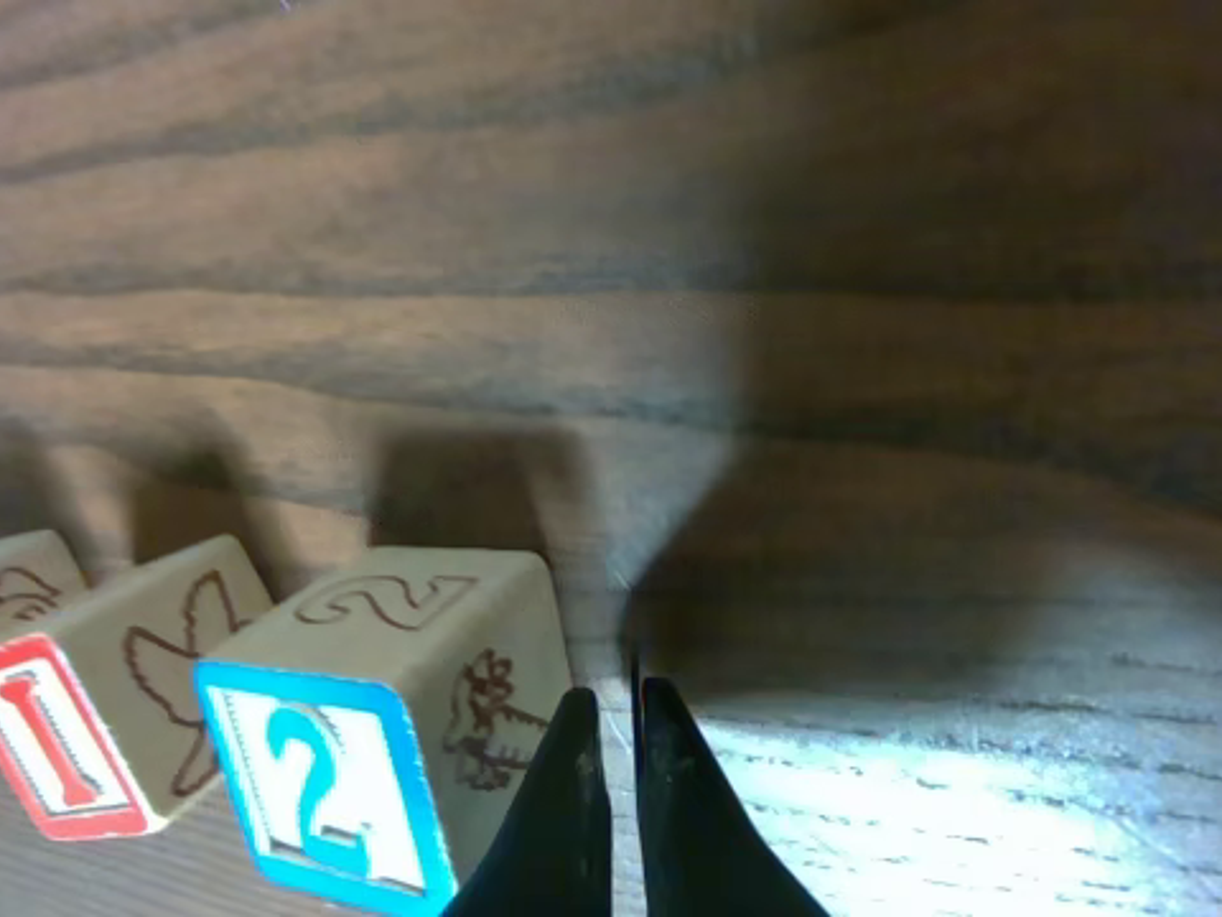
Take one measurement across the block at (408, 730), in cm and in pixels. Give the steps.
Physical size ≈ 4.0 cm
Endpoints: (231, 788), (568, 679)
Apparent size = √((568 - 231)² + (788 - 679)²) = 354 px
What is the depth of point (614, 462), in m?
0.094
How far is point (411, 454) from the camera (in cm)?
10.6
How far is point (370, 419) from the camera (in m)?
0.107
